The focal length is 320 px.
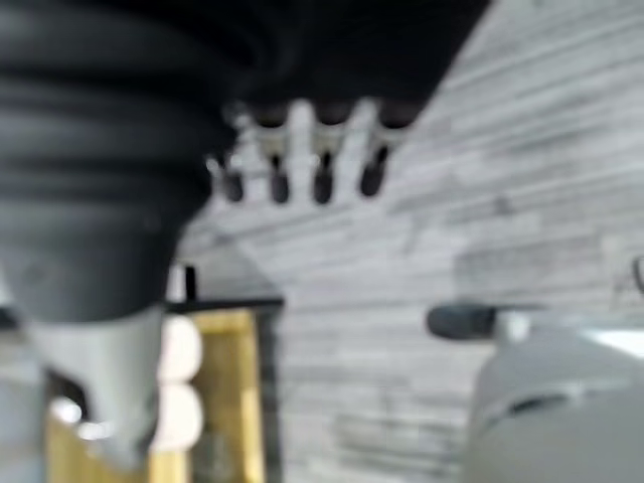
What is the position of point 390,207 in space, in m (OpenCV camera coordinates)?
(0.183, -0.107, 0.691)

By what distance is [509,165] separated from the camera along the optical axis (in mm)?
610

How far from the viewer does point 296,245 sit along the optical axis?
0.782 m

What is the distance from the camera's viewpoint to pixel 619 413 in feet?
0.469

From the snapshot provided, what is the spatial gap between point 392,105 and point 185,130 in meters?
0.074

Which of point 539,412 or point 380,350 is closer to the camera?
point 539,412

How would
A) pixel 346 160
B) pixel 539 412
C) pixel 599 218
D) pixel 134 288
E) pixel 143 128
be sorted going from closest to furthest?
1. pixel 143 128
2. pixel 134 288
3. pixel 539 412
4. pixel 599 218
5. pixel 346 160

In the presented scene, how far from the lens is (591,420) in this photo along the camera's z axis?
0.145 meters

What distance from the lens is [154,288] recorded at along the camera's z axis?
105 mm

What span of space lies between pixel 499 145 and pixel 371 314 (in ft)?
1.377

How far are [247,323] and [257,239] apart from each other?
0.241 meters

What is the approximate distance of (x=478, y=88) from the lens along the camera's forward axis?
646 millimetres

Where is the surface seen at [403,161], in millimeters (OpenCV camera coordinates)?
(209, -207, 691)

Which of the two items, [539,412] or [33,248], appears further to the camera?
[539,412]

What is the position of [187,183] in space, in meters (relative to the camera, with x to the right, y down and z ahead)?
(-0.032, -0.020, 0.086)

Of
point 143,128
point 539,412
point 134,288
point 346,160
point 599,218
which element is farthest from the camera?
point 346,160

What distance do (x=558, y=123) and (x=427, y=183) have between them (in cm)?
24.6

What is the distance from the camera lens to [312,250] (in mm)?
761

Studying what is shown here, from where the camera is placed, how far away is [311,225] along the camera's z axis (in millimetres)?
768

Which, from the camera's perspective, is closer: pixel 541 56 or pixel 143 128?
pixel 143 128

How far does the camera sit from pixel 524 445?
0.159 meters

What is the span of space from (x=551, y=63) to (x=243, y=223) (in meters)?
0.745

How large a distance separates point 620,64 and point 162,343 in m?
0.838
